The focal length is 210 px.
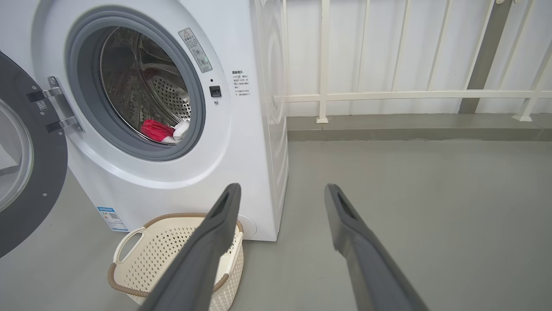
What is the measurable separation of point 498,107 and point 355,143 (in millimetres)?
999

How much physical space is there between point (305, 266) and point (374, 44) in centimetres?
124.0

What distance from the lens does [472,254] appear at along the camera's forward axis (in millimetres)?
594

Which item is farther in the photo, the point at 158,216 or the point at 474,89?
the point at 474,89

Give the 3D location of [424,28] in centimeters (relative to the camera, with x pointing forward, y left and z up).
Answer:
(108.5, -80.0, 77.0)

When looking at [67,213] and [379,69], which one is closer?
[67,213]

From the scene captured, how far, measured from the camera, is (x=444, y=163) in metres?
1.004

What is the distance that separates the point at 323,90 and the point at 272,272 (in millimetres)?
1117

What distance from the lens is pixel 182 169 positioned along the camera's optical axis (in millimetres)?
582

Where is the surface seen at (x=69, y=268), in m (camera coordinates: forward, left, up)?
(0.679, 0.689, -0.319)

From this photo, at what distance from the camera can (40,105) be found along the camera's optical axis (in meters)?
0.468

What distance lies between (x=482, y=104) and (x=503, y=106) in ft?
0.425

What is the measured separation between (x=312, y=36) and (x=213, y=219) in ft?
4.650

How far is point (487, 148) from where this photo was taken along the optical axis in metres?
1.074

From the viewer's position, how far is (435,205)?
0.777m

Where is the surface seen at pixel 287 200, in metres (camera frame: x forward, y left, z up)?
(0.874, -0.054, -0.115)

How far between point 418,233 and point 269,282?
503mm

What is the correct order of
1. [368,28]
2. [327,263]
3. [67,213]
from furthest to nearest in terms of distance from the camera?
[368,28]
[67,213]
[327,263]

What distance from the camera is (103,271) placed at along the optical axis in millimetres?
656

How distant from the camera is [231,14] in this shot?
1.180ft

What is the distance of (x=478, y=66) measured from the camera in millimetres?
1151

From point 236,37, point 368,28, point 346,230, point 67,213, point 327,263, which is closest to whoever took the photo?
point 346,230
